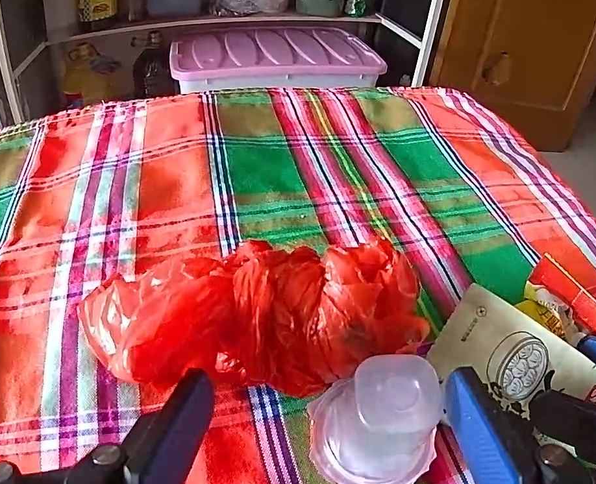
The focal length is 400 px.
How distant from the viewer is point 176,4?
89.7 cm

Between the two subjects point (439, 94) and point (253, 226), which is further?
point (439, 94)

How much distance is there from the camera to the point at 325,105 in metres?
0.29

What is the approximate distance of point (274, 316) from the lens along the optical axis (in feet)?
0.36

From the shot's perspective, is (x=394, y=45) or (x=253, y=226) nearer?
(x=253, y=226)

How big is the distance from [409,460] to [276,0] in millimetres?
1125

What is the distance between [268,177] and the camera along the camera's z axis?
0.23 metres

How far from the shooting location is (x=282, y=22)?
1048 mm

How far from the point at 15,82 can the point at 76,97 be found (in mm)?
316

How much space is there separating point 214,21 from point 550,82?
3.700 ft

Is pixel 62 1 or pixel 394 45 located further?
pixel 394 45

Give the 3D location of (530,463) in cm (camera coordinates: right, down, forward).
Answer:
(4.8, 4.6, 6.3)

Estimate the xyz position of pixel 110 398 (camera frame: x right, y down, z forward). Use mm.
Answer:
(-70, 56, 128)

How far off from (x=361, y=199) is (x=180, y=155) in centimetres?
11.0

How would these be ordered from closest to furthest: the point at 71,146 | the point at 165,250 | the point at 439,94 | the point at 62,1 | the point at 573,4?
the point at 165,250 → the point at 71,146 → the point at 439,94 → the point at 62,1 → the point at 573,4

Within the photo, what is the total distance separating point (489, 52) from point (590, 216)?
1.03 meters

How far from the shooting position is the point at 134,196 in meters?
0.20

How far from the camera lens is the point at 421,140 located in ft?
0.90

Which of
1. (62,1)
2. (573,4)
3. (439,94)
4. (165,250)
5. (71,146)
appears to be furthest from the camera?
(573,4)

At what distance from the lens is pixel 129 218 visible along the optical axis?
19.3cm

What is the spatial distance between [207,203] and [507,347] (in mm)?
158

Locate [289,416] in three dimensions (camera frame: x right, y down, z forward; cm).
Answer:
(-0.4, 6.2, 13.3)

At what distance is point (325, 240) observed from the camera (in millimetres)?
196
